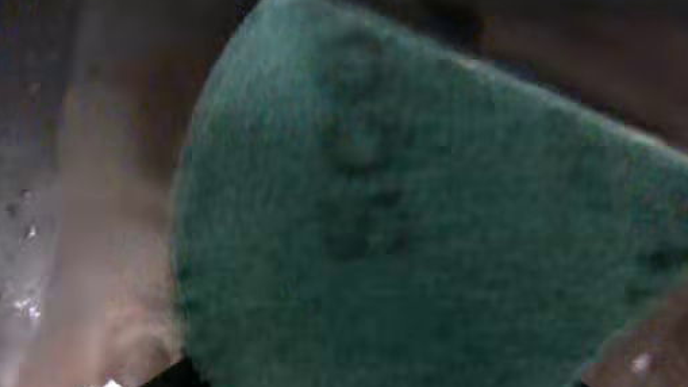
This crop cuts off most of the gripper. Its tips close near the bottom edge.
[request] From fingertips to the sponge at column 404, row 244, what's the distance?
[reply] ~3.5 cm
